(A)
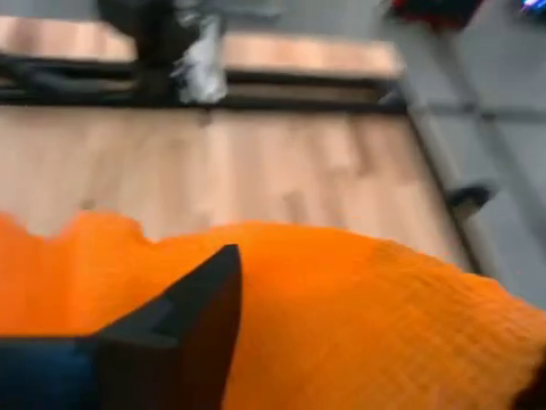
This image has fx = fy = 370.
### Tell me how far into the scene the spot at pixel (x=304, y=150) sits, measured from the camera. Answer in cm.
50.3 cm

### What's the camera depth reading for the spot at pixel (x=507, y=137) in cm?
183.6 cm

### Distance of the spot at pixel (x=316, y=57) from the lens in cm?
61.4 cm

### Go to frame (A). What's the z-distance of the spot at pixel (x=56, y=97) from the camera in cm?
47.1 cm

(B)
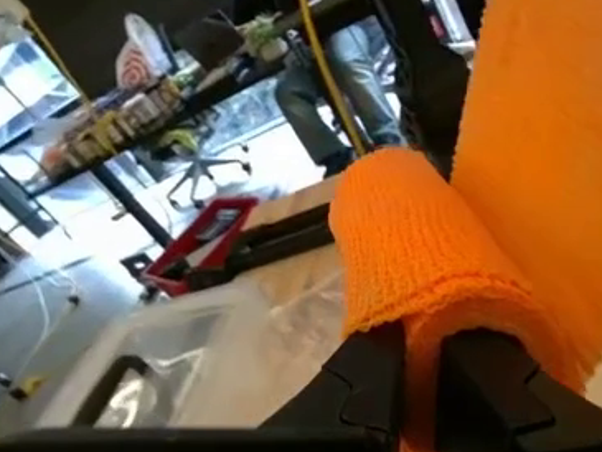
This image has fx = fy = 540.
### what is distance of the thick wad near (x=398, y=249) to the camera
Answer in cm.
10.1 cm

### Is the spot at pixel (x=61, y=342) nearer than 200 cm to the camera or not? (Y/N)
N

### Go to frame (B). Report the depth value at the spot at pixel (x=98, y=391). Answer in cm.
38.9 cm

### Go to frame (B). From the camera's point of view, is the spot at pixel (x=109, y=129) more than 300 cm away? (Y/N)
N

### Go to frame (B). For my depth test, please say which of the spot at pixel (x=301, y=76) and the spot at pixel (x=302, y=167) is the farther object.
the spot at pixel (x=302, y=167)

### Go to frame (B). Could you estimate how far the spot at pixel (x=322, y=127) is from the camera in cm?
277.0 cm

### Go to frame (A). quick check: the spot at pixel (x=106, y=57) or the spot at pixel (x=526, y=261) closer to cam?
the spot at pixel (x=106, y=57)

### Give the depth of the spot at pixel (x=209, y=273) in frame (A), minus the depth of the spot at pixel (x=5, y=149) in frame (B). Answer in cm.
-394.1 cm

